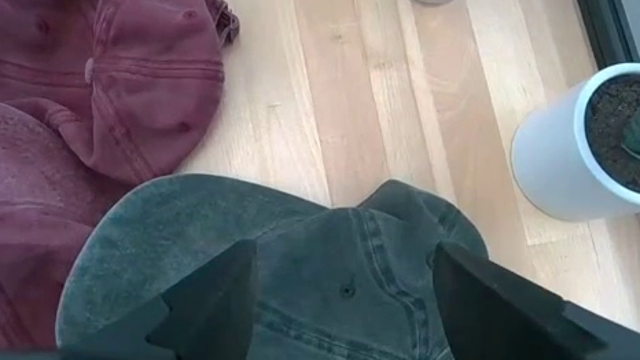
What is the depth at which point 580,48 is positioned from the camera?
1.264 feet

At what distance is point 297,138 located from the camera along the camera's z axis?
13.15 inches

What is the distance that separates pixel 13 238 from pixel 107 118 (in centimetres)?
9.4

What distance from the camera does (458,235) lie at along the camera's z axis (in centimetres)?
28.6

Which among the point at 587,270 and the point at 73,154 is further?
the point at 587,270

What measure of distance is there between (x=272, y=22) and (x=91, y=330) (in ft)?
0.83

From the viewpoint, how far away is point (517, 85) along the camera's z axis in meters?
0.37

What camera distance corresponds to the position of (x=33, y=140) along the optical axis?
27.2cm

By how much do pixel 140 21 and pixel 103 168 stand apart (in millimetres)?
97

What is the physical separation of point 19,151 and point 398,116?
256 mm

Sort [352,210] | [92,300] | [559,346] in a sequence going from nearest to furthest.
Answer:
[559,346]
[92,300]
[352,210]

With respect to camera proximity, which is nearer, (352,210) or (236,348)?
(236,348)

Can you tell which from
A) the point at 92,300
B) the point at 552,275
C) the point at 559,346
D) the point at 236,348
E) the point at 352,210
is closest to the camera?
the point at 559,346

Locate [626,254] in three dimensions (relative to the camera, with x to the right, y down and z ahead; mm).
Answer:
(233, 57, 345)

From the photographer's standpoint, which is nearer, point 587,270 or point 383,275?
point 383,275

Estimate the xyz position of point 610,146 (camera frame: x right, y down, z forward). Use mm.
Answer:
(181, -21, 286)

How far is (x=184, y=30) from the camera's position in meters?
0.29

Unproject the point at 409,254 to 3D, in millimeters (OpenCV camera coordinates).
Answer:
(50, 42, 253)

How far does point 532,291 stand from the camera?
0.260ft

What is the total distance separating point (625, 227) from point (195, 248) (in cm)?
32.3

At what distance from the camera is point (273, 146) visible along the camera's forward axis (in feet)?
1.08

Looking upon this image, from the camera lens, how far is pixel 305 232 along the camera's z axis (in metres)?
0.26

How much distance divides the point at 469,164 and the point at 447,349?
156mm
